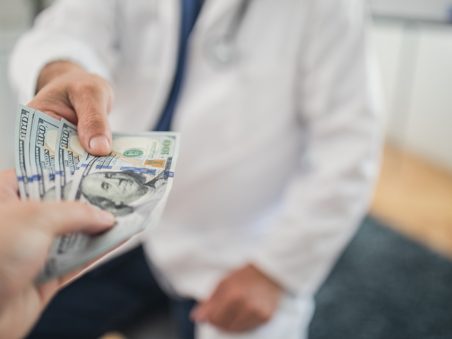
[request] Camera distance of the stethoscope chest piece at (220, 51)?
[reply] around 0.609 m
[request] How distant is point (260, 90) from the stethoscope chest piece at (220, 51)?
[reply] around 0.089 m
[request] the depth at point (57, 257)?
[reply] around 0.270 m
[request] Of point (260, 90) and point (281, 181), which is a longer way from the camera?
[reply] point (281, 181)
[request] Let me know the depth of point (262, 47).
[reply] around 0.634 m
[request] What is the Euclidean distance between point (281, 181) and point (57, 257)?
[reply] around 0.536 m
